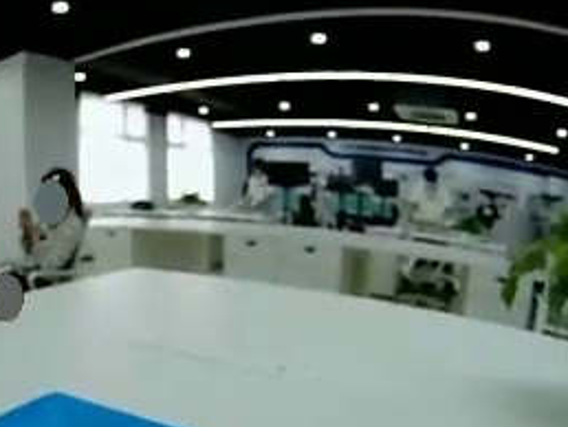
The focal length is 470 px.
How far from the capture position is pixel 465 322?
1016 millimetres

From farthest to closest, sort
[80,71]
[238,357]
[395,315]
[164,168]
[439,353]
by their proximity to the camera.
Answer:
[164,168] → [80,71] → [395,315] → [439,353] → [238,357]

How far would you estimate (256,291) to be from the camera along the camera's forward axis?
3.690ft

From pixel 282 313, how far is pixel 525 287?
2.05m

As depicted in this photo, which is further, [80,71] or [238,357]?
[80,71]

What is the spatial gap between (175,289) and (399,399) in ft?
2.20

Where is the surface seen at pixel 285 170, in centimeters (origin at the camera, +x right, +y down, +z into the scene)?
(3.2, -56.2, 612.7)

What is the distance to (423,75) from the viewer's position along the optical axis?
4.83 m

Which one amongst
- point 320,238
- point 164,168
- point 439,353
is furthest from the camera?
point 164,168

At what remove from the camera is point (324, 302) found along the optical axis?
106.5 centimetres

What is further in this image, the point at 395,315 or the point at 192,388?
the point at 395,315

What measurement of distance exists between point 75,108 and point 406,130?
389.5 cm

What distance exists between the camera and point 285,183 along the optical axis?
6075mm

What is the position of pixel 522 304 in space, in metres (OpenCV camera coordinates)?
(1.394, 0.393, 2.391)

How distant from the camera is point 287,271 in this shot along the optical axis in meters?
2.88

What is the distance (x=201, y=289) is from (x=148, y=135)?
5.05m

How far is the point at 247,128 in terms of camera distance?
652.3 centimetres

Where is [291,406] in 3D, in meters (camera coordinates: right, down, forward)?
(0.015, 0.212, 0.493)

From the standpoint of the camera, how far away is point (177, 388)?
0.51 meters

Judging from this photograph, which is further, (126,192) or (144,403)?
(126,192)

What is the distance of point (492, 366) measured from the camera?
71.1cm

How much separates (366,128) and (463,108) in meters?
1.32

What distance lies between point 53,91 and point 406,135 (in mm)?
4099
